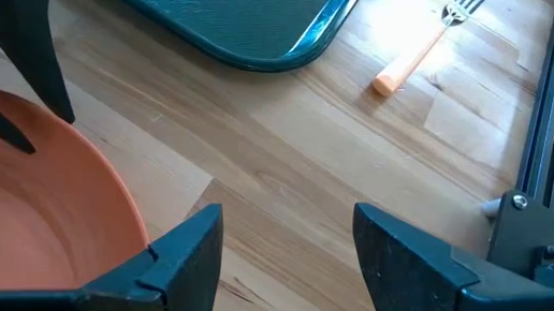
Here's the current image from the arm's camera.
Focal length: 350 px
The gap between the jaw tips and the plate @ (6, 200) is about 0.171 m.
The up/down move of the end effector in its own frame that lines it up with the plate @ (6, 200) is 0.033 m down.
